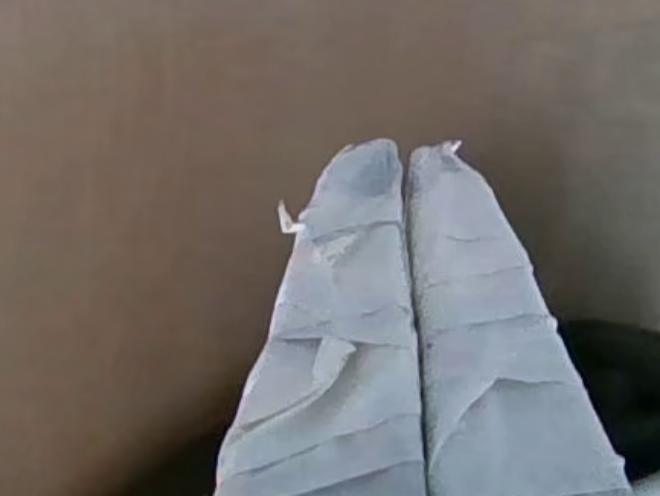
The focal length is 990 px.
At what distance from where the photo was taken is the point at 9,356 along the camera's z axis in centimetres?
43.8

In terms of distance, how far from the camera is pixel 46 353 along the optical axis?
1.465 feet

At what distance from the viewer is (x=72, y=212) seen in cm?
41.7

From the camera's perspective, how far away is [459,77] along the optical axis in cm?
47.1

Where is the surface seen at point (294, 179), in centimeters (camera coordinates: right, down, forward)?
(-1.6, -3.2, 45.8)

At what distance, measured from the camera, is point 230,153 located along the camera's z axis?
0.44 m

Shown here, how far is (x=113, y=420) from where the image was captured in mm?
483

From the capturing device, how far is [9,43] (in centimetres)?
36.9

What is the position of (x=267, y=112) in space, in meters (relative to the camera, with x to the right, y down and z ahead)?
(-0.027, -0.060, 0.434)

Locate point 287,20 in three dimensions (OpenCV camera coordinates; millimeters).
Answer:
(-18, -96, 416)

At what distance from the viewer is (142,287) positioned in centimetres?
45.2

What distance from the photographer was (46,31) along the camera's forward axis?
0.37 metres

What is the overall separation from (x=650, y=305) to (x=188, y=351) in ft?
1.00
